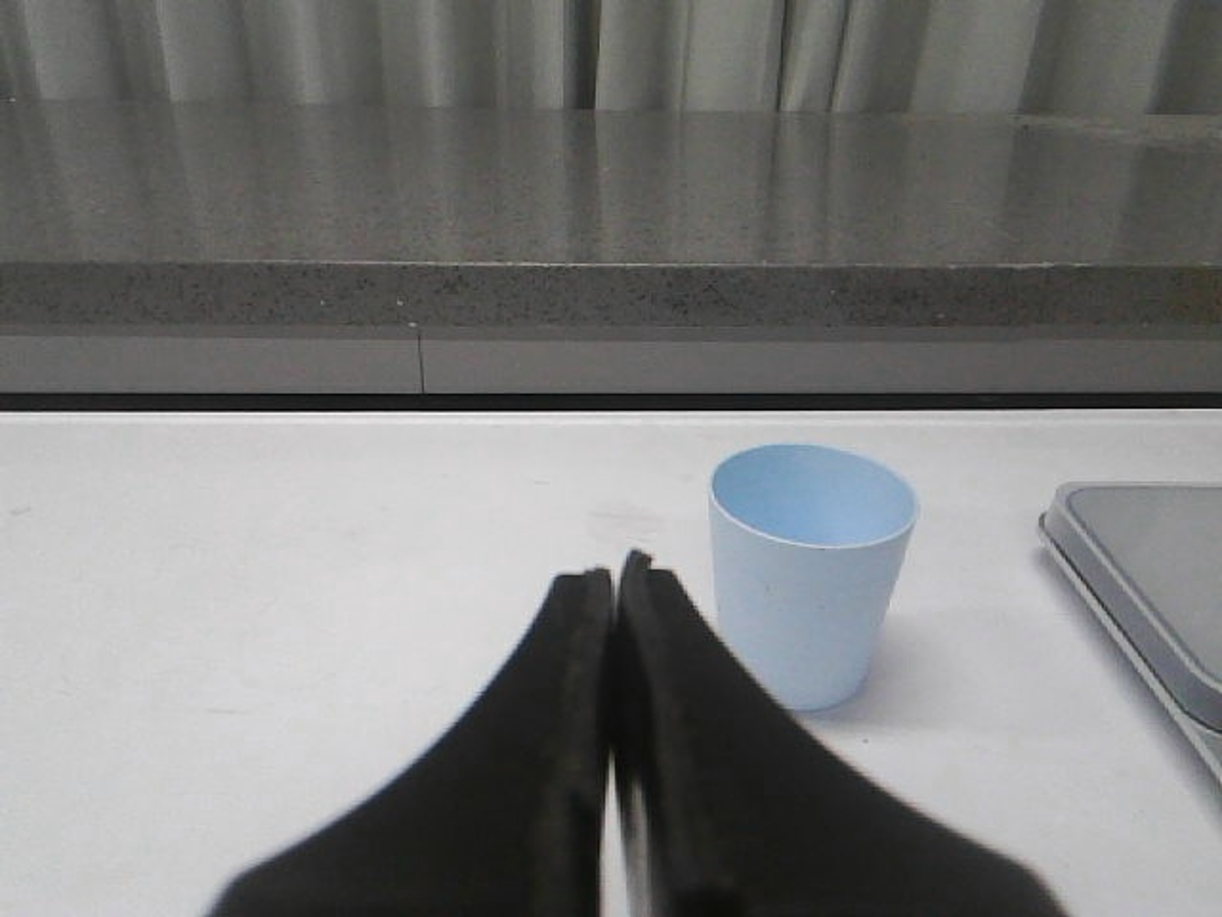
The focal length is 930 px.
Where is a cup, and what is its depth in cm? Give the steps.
Location: (810, 568)
Edges: (711, 546), (888, 601)
Size in pixels = √((888 − 711)² + (601 − 546)²) = 185 px
True size ≈ 6.6 cm
Depth = focal length × true size / size in pixels = 930 × 6.6 / 185 = 33.2 cm
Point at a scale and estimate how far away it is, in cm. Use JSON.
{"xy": [1146, 575], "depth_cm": 37.7}
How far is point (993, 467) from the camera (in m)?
0.529
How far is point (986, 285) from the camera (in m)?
0.555
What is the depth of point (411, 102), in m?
1.132
